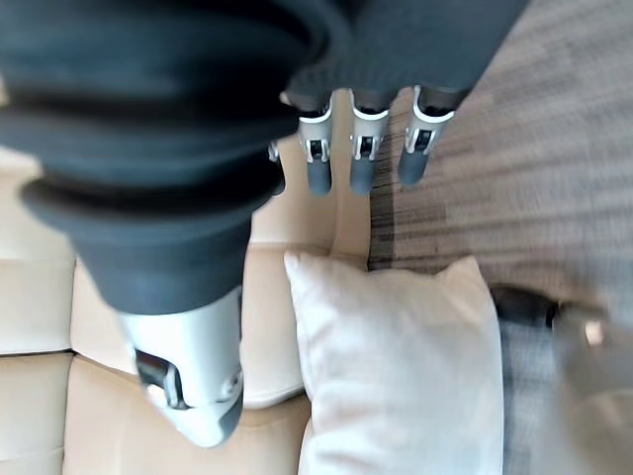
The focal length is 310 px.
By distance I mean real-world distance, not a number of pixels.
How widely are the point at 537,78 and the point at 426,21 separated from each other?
2.147ft

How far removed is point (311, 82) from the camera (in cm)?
7.6

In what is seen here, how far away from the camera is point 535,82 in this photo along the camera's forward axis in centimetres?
54.1

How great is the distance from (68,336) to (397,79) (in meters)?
0.890

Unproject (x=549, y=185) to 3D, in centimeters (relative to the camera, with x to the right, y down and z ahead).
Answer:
(40.7, -11.4, 52.2)

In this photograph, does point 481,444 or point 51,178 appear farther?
point 481,444

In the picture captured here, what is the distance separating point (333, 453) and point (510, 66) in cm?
68.9

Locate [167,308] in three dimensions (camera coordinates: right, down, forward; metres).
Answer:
(-0.028, 0.011, 0.064)

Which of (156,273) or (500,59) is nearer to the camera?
(156,273)

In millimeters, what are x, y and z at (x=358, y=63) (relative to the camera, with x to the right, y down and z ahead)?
(13, -47, 77)

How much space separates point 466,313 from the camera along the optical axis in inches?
18.60

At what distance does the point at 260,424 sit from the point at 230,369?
1.159 ft

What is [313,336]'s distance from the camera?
0.359m

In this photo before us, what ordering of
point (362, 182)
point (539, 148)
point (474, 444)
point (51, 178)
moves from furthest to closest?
point (539, 148), point (474, 444), point (362, 182), point (51, 178)

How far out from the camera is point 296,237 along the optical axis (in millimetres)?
442

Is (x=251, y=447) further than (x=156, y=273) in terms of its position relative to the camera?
Yes

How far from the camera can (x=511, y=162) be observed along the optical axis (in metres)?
0.554

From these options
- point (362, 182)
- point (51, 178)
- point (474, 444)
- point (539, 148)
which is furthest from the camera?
point (539, 148)

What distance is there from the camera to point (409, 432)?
14.15 inches

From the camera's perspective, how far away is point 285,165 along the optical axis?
43.9cm

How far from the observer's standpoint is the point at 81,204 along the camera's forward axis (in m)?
0.052

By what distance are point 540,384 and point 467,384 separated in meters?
0.161

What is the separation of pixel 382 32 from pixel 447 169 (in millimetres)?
617
